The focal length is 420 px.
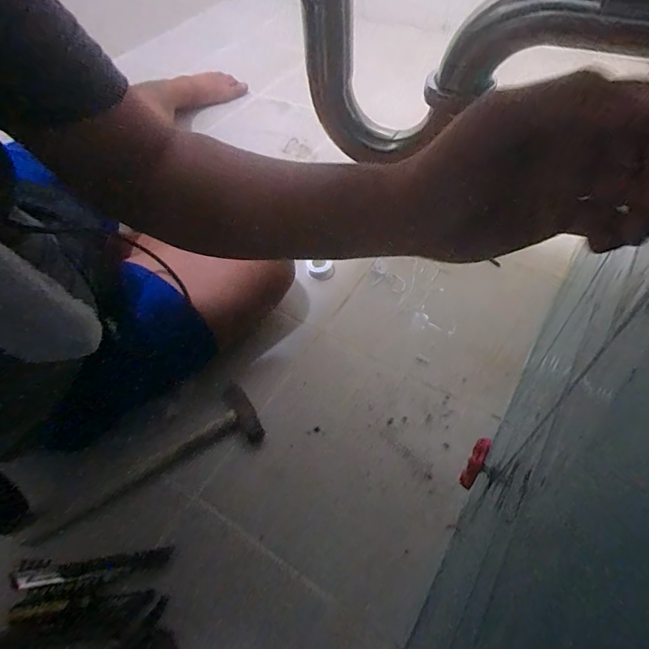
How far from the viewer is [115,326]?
523 millimetres

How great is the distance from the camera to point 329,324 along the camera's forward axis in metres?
0.71

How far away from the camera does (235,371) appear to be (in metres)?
0.64

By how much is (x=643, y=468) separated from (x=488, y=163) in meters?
0.47

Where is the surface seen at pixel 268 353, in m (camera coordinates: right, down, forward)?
(-0.089, 0.047, 0.671)

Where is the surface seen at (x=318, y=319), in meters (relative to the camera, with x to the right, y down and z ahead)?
(-0.011, -0.008, 0.717)

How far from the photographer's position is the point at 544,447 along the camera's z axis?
0.55 m

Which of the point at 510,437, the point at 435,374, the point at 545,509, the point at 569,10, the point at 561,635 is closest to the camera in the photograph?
the point at 569,10

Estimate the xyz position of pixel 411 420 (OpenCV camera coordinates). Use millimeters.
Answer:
(123, 136, 592)

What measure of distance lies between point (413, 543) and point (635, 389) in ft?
1.09

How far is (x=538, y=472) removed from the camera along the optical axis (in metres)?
0.54

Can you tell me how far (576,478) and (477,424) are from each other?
129 mm

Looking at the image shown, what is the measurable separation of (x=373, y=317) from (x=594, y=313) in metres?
0.32

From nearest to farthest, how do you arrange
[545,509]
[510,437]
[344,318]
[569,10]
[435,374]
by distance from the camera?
[569,10], [545,509], [510,437], [435,374], [344,318]

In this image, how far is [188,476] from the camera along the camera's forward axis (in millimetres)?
568

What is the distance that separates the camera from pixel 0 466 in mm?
503

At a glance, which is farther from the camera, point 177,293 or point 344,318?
point 344,318

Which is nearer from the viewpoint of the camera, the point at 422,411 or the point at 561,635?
the point at 561,635

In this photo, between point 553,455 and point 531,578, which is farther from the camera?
point 553,455

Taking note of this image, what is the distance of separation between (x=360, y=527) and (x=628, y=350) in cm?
40.7

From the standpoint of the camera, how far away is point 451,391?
0.62 meters

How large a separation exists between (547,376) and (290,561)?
0.42m

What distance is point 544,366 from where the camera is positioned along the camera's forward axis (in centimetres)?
58.6
